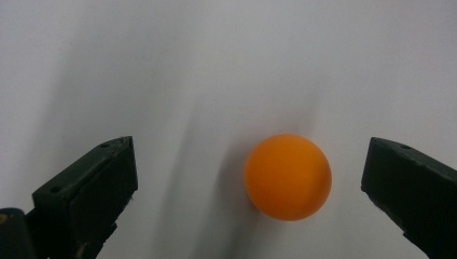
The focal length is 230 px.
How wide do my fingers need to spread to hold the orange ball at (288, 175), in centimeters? About 3.9 cm
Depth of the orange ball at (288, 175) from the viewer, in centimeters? About 9.9 cm
